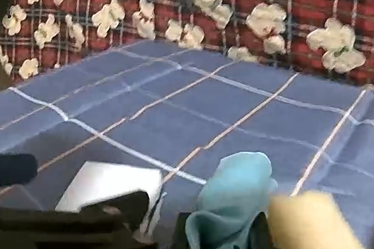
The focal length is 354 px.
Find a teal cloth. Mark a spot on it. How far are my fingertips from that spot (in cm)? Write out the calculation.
Where the fingertips would meet: at (221, 229), depth ≈ 12.9 cm
Teal cloth: at (227, 231), depth ≈ 10.7 cm
Ahead = object depth - fingertip depth = 10.7 - 12.9 = -2.2 cm
Right of the fingertips ≈ 0.2 cm
Down from the fingertips ≈ -0.6 cm
Total distance = √(ahead² + right² + down²) = √((-2.2)² + 0.2² + (-0.6)²) = 2.3 cm
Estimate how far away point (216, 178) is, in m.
0.127
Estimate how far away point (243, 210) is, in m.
0.113
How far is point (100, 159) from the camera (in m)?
0.280
